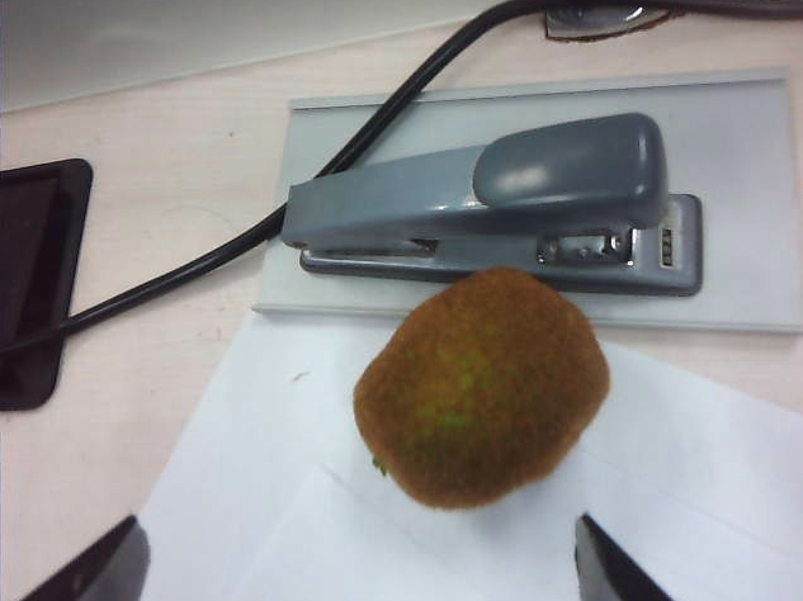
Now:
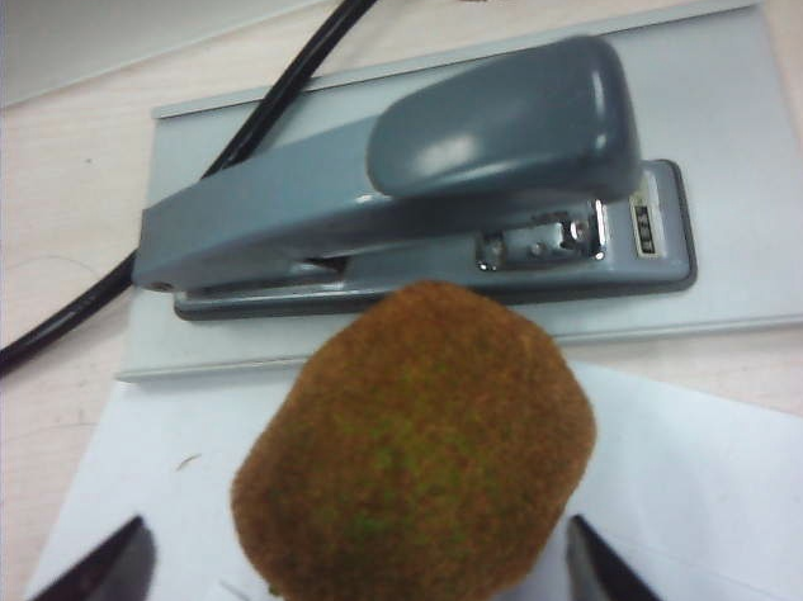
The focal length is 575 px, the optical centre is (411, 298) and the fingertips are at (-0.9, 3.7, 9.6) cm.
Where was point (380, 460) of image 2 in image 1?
[466, 381]
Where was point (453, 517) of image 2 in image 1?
[508, 424]
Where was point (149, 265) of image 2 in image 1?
[294, 229]
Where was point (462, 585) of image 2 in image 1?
[508, 468]
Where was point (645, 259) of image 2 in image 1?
[664, 269]
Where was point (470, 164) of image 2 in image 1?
[546, 192]
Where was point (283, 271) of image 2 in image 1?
[390, 245]
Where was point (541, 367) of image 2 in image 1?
[578, 336]
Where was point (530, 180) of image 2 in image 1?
[586, 208]
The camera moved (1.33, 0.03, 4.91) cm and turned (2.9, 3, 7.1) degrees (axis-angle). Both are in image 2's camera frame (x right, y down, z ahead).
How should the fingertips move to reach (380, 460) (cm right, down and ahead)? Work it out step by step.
Same point in image 1: (466, 381)
Lens distortion: small
Corrected for the turn = (466, 381) rotated by (-2.9, -3, -7.1) degrees = (448, 405)
Shift in x = 448 − 380 = 68 px
Pixels from centre = 448 − 411 = 37 px
Depth = (focal length × move right − pixels from centre × move ahead) ÷ shift = (575 × 1.33 − 37 × 4.91) ÷ 68 = (764.75 − 181.67) ÷ 68 = 583.08 ÷ 68 = 8.6 cm
Right of the camera = (x − centre x) × depth ÷ focal length = (380 − 411) × 8.6 ÷ 575 = -0.5 cm
Down from the camera = (y − centre y) × depth ÷ focal length = (460 − 298) × 8.6 ÷ 575 = 2.4 cm
Offset = (right, down, depth) − fingertips = (-0.5, 2.4, 8.6) − (-0.9, 3.7, 9.6) = (0.4, -1.3, -1.0) cm
Would the fingertips close on that exact spot? maybe
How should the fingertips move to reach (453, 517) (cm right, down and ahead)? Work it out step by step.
Same point in image 1: (508, 424)
Lens distortion: small
Corrected for the turn = (508, 424) rotated by (-2.9, -3, -7.1) degrees = (495, 442)
Shift in y = 442 − 517 = -75 px
Pixels from centre = 442 − 298 = 144 px
Depth = (focal length × move down − pixels from centre × move ahead) ÷ shift = (575 × 0.03 − 144 × 4.91) ÷ (-75) = (17.25 − 707.04) ÷ (-75) = -689.79 ÷ (-75) = 9.2 cm
Right of the camera = (x − centre x) × depth ÷ focal length = (453 − 411) × 9.2 ÷ 575 = 0.7 cm
Down from the camera = (y − centre y) × depth ÷ focal length = (517 − 298) × 9.2 ÷ 575 = 3.5 cm
Offset = (right, down, depth) − fingertips = (0.7, 3.5, 9.2) − (-0.9, 3.7, 9.6) = (1.6, -0.2, -0.4) cm
Would the fingertips close on that exact spot? yes
